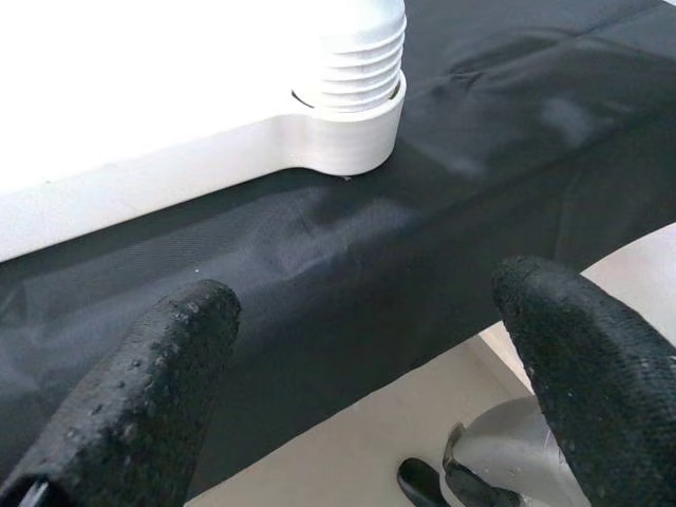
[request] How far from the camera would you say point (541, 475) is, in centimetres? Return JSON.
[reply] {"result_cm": 35.7}
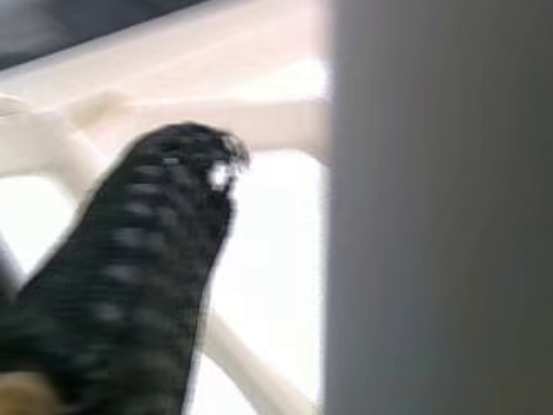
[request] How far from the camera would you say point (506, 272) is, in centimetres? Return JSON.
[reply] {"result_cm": 6.2}
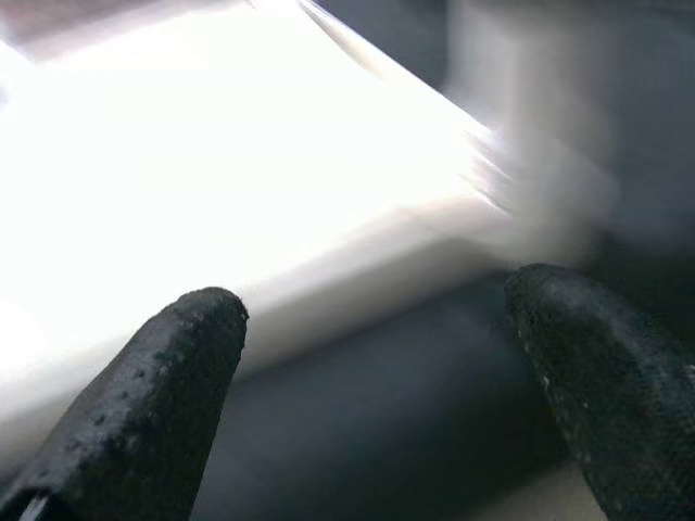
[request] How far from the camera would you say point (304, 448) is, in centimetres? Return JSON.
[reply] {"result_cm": 19.7}
